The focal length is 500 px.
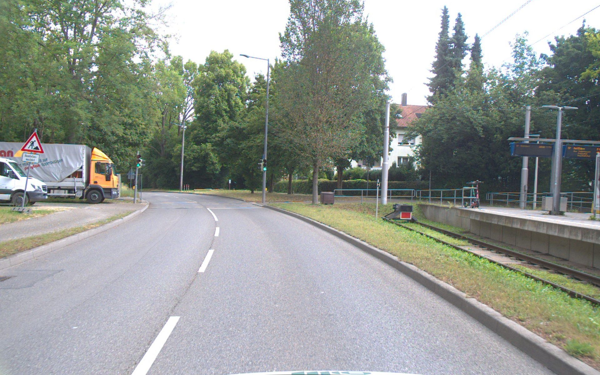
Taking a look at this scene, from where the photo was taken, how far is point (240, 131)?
152 ft

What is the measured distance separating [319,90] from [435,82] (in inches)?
831

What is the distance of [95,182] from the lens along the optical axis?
32.1 meters

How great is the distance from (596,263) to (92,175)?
2832 centimetres

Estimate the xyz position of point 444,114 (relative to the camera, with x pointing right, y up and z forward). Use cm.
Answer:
(1124, 535, 4063)

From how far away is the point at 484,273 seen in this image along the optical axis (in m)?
7.92

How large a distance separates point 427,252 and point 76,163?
27.7m

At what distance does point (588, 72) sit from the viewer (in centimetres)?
3829

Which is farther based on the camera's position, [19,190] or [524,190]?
[524,190]

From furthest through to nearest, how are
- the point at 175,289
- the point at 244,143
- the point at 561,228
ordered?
the point at 244,143 > the point at 561,228 > the point at 175,289

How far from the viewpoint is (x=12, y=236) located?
12546 millimetres

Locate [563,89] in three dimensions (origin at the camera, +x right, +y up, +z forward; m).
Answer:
(20.43, 7.15, 39.82)

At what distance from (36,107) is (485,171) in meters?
31.9

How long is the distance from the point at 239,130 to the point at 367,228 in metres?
32.9

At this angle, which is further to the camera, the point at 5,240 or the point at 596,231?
the point at 596,231

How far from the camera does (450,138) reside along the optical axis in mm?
41966

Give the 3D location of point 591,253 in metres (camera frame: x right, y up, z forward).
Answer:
(7.96, -1.82, 14.04)

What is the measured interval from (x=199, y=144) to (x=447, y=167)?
1864 inches

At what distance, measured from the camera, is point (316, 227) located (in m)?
18.0

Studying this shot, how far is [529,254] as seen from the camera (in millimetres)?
15933

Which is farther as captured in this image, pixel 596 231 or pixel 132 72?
pixel 132 72

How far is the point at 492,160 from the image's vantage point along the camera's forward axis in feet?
132

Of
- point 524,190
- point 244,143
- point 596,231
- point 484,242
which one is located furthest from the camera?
point 244,143
